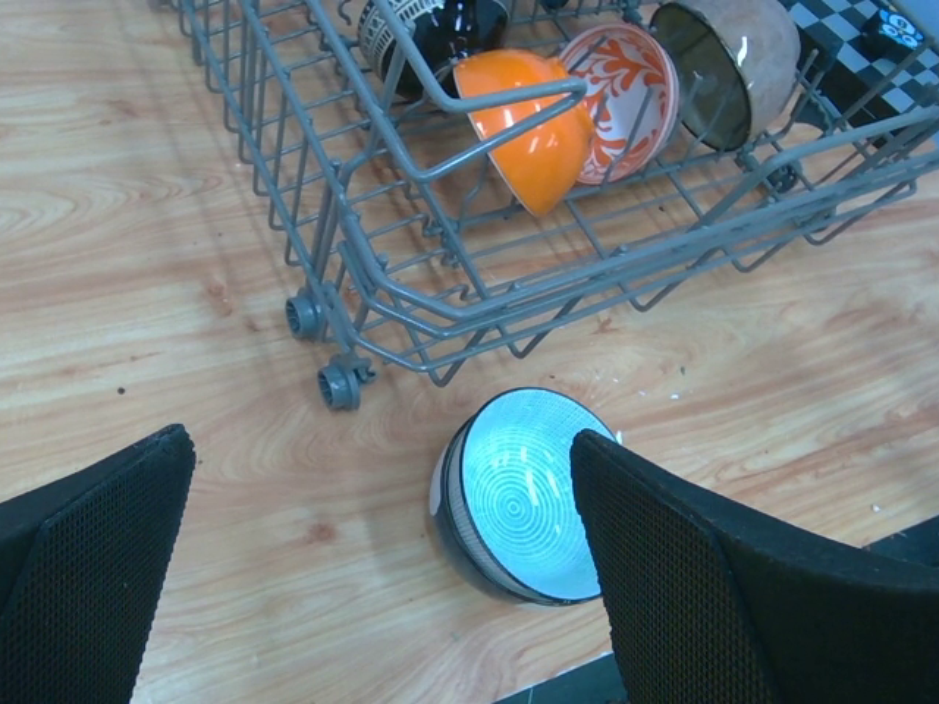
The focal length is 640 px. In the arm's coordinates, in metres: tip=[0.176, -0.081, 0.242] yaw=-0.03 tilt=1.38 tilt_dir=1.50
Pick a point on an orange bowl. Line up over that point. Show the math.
Orange bowl: at (537, 160)
Where the gripper would land: (301, 592)
Offset right in the image ≈ 0.116 m
Offset up in the image ≈ 0.241 m
Image right, in the arm's axes = (cos(yaw), sin(yaw)) = (cos(-0.03), sin(-0.03)) = (1.000, -0.030)
Image up, in the arm's axes = (-sin(yaw), cos(yaw)) = (0.030, 1.000)
Move = offset right × image right + offset up × image up = 0.116 × (1.000, -0.030) + 0.241 × (0.030, 1.000) = (0.123, 0.238) m
Target = tip + move = (0.176, -0.081) + (0.123, 0.238) = (0.299, 0.157) m
Length of the move = √(0.123² + 0.238²) = 0.268 m
Lined up before moving (within 0.02 m)? 0.268 ≥ 0.02, so no
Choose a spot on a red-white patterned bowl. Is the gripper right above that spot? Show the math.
Red-white patterned bowl: at (615, 57)
Where the gripper would land: (301, 592)
Offset right in the image ≈ 0.190 m
Offset up in the image ≈ 0.364 m
Image right, in the arm's axes = (cos(yaw), sin(yaw)) = (cos(-0.03), sin(-0.03)) = (1.000, -0.030)
Image up, in the arm's axes = (-sin(yaw), cos(yaw)) = (0.030, 1.000)
Move = offset right × image right + offset up × image up = 0.190 × (1.000, -0.030) + 0.364 × (0.030, 1.000) = (0.201, 0.358) m
Target = tip + move = (0.176, -0.081) + (0.201, 0.358) = (0.377, 0.277) m
Length of the move = √(0.201² + 0.358²) = 0.411 m
Lined up (within 0.02 m)? 0.411 ≥ 0.02, so no
